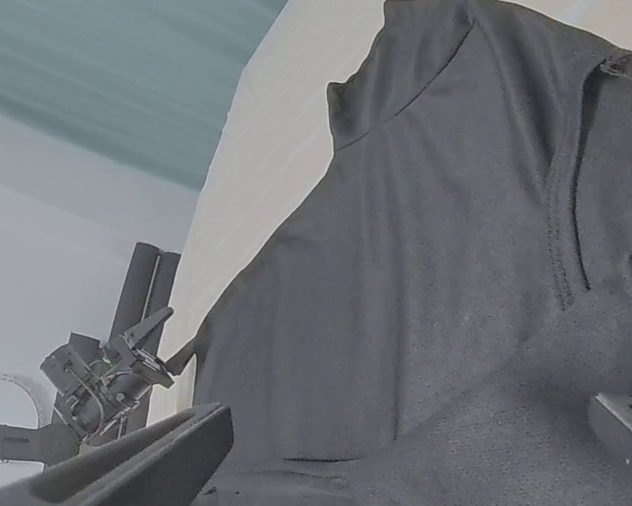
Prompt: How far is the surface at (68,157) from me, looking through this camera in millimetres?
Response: 2319

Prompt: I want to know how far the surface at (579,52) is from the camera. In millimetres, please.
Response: 139

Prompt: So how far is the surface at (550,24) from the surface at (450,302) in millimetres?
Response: 155

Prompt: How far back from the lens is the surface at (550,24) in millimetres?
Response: 160

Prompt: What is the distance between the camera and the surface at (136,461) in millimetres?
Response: 69

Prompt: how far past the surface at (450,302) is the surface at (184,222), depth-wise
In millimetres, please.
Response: 2484

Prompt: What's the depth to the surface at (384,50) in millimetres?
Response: 334

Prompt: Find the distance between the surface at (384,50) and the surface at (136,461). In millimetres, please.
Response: 362

